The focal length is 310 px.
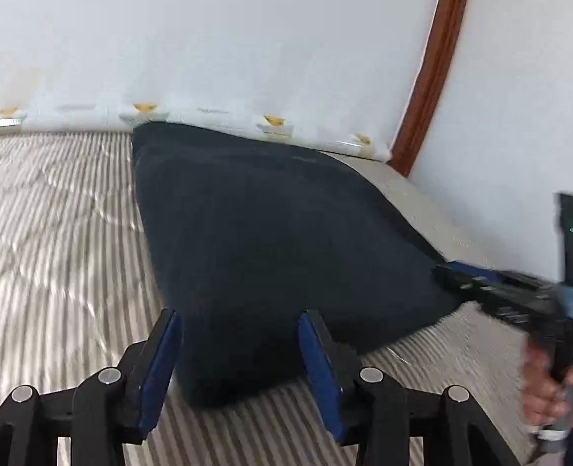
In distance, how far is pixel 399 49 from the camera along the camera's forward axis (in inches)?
24.47

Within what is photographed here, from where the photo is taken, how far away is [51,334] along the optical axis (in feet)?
0.498

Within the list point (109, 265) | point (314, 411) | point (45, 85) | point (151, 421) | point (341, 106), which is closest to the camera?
point (151, 421)

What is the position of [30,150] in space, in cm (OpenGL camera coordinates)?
(-35.9, 12.2, -31.2)

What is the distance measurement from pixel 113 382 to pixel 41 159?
0.397 m

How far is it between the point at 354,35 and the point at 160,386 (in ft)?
2.290

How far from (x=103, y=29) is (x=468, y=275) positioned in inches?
23.46

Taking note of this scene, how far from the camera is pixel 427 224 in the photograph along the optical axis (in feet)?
1.724

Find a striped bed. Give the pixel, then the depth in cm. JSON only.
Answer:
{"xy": [21, 241], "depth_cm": 19.8}

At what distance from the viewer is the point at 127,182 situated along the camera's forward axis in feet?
1.073

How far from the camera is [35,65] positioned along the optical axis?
0.314 meters

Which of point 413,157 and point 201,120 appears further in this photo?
point 413,157

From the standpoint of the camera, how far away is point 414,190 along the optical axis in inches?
26.22

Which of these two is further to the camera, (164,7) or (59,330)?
(164,7)

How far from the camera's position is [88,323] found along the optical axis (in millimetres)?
172

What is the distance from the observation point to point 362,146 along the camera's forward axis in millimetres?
685

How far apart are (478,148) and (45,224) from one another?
32.65 inches

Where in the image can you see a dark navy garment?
(270,241)

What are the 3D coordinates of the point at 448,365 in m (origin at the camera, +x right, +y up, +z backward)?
(0.167, -0.129, -0.255)
